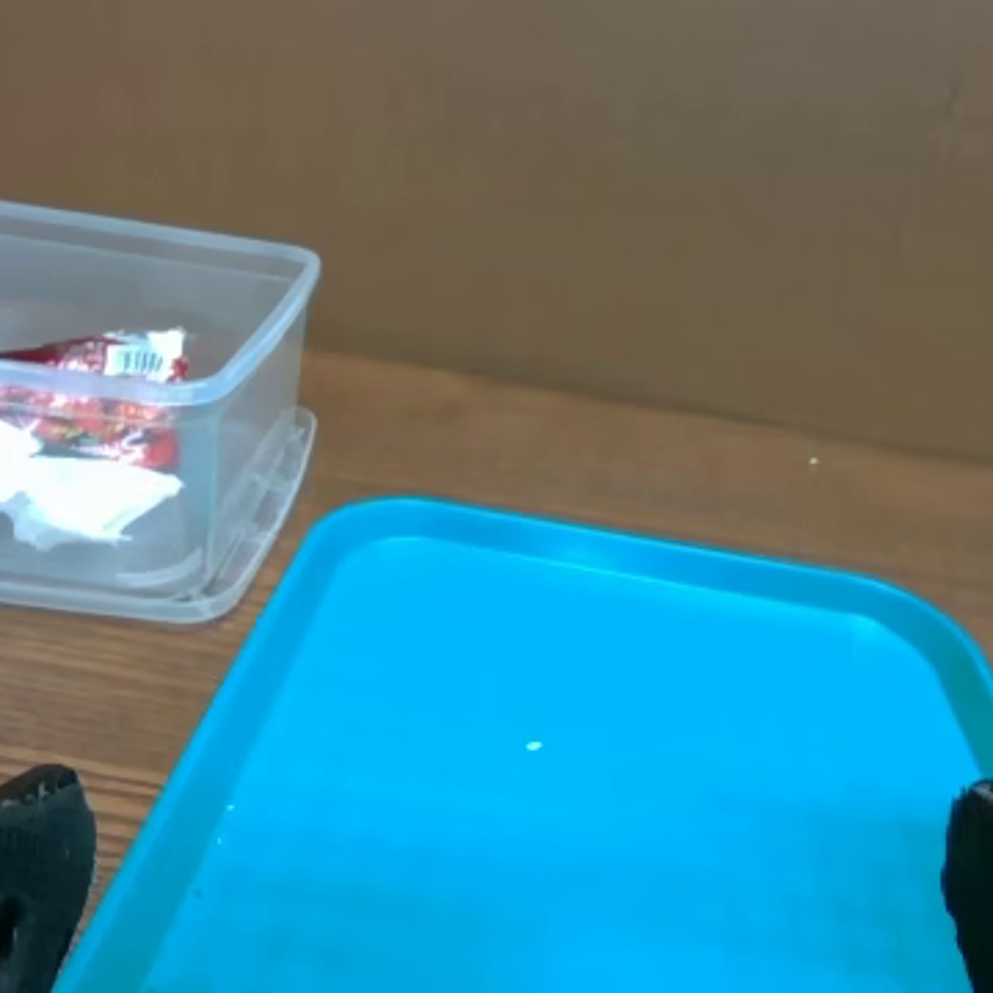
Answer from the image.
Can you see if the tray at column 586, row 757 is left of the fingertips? no
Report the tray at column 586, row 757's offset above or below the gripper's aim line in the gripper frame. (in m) 0.156 metres down
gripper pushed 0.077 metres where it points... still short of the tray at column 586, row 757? yes
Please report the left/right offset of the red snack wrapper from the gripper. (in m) 0.149 metres left
